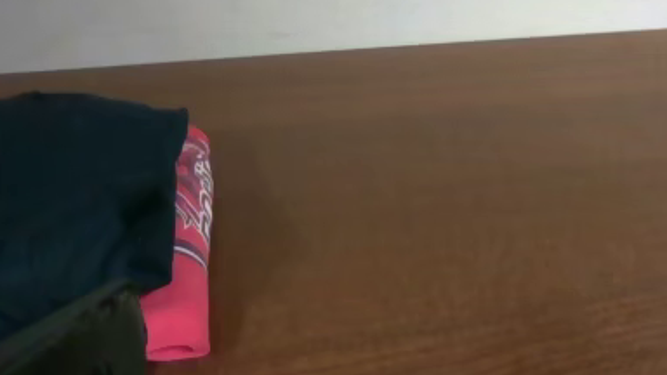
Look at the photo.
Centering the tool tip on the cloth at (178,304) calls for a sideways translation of 11.6 centimetres left.
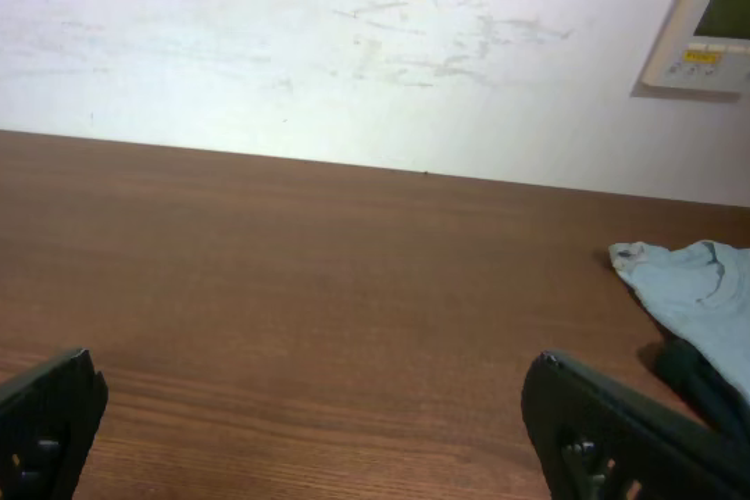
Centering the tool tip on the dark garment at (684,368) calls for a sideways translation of 27.4 centimetres right.
